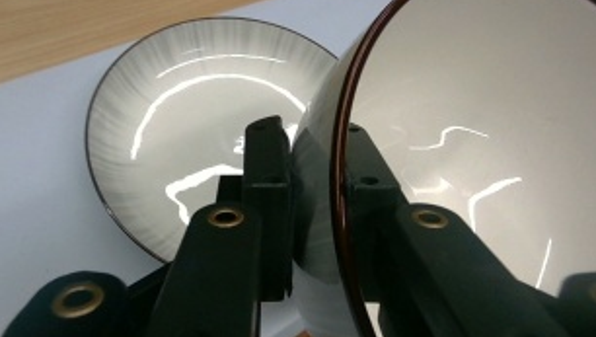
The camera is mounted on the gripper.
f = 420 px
How far does the plate seen at <182, 108> lie from the point of view of this shot? Answer in a sentence. From the viewpoint of this photo, the plate seen at <182, 108> is 27.4 centimeters away.
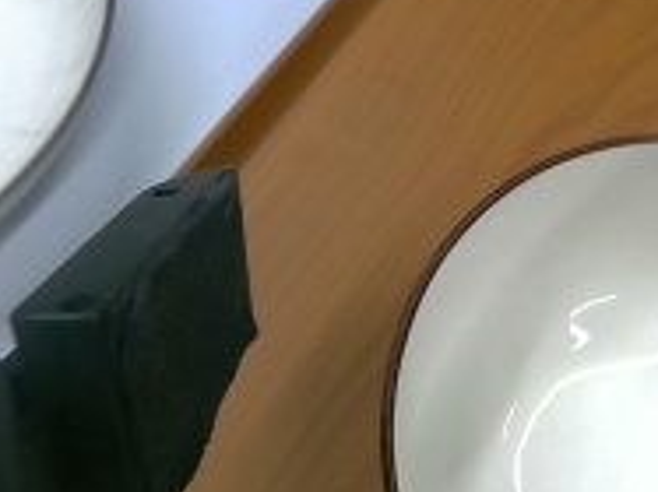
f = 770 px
How far does the tray seen at <596, 29> lie from the point of view of this shot? Answer in a sentence. From the viewpoint of this photo, the tray seen at <596, 29> is 24.1 centimeters away.
